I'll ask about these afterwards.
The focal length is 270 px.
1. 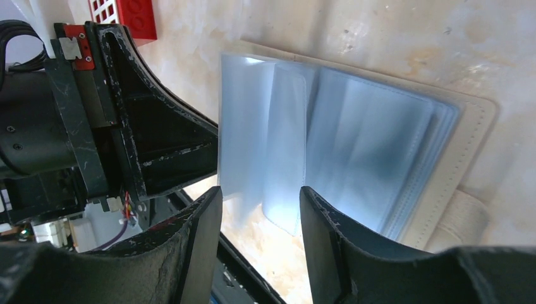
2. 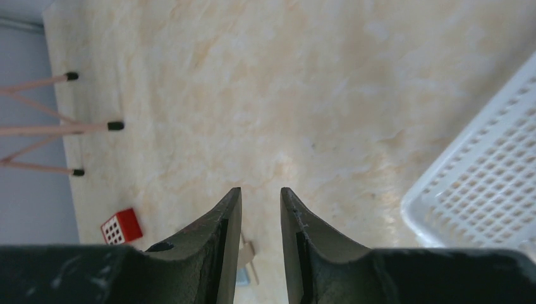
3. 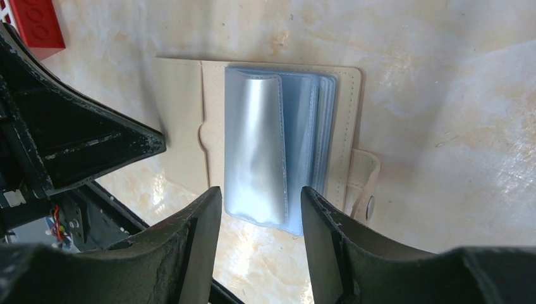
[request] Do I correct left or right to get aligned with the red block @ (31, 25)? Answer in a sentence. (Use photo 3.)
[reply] The lateral correction needed for the red block @ (31, 25) is to the left.
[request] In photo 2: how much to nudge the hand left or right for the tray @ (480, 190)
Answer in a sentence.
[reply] Relative to the jaws, the side-to-side position of the tray @ (480, 190) is 18.3cm right.
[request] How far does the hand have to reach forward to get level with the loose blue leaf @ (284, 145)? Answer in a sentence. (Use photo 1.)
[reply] The forward offset of the loose blue leaf @ (284, 145) from the gripper's fingertips along the tool axis is 2.2cm.
